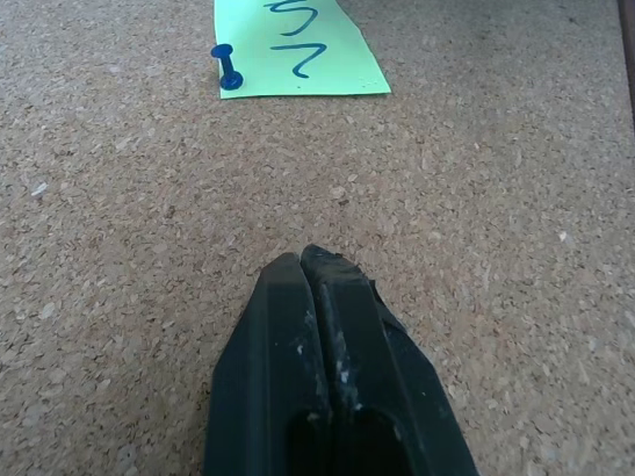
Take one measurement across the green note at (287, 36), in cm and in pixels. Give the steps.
Actual span: about 5.4 cm
Edge pixels: (215, 39), (361, 34)
Span in pixels = sqrt((361 - 215)^2 + (39 - 34)^2) = 146 px
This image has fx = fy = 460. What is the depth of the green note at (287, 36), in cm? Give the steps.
Depth = focal length * actual span / span in pixels = 460 * 5.4 / 146 = 17.0 cm
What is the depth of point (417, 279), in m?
0.107
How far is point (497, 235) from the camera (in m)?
0.116
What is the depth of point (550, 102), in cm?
15.1
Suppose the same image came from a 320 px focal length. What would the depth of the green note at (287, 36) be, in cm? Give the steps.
Depth = focal length * actual span / span in pixels = 320 * 5.4 / 146 = 11.8 cm
